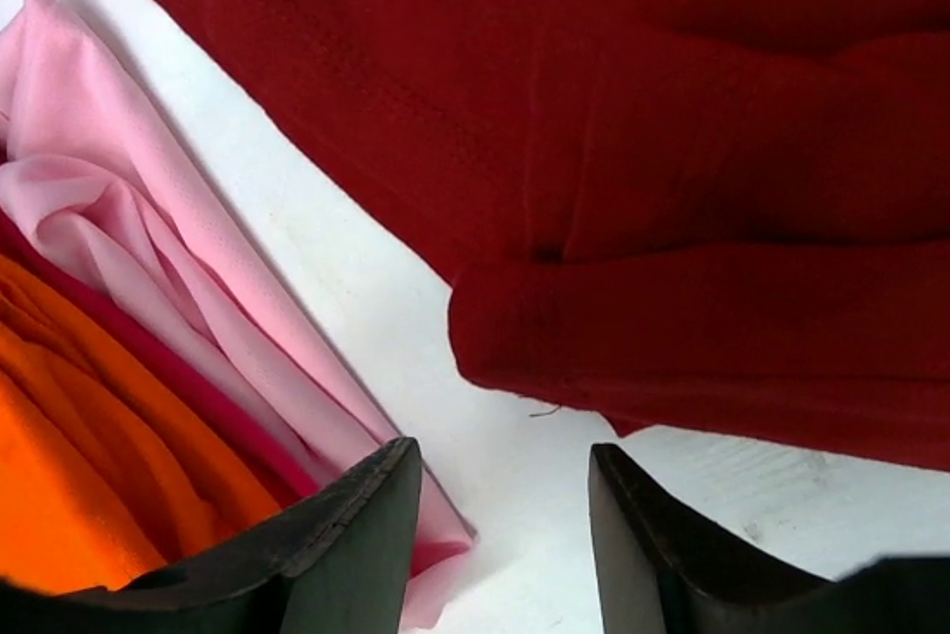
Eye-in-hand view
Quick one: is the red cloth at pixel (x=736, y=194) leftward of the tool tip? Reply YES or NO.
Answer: NO
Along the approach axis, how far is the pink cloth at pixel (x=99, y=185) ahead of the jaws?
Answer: 8.2 centimetres
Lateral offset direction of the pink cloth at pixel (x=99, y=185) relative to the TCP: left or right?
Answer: Left
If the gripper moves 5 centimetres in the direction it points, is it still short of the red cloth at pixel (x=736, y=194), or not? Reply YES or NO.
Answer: NO
